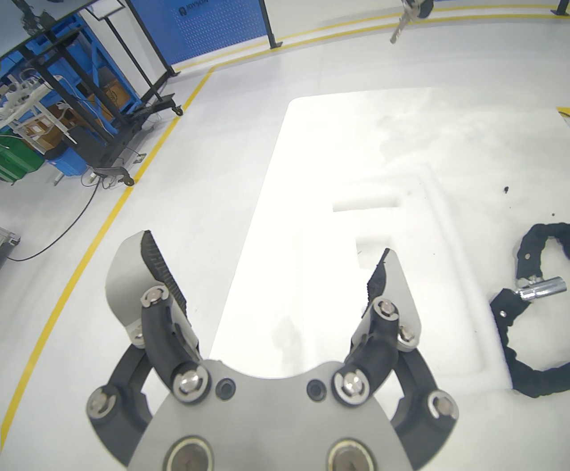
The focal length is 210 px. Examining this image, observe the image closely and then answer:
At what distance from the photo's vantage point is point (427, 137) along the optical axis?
405 mm

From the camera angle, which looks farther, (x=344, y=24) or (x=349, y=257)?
(x=344, y=24)

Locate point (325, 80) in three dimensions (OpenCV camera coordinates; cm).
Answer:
(45.0, -135.9, 176.9)

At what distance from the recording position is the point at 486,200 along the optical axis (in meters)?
0.32

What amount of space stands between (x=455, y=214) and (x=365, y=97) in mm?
373

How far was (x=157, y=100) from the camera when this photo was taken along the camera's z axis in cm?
244.8

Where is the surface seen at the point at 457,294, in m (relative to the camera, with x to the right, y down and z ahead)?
(0.209, 0.062, 0.231)

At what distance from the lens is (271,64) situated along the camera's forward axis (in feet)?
7.33

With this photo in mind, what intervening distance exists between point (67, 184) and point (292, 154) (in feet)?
9.56

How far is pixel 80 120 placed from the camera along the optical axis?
1.90m

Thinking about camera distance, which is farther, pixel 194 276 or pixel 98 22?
pixel 98 22

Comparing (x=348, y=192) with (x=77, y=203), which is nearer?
(x=348, y=192)

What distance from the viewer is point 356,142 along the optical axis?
44.1 centimetres

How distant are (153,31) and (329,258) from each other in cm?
389.9

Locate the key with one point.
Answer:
[400, 28]

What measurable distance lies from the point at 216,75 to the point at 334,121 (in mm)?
2783

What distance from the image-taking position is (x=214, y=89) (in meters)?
2.29

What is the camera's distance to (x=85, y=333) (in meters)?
1.12
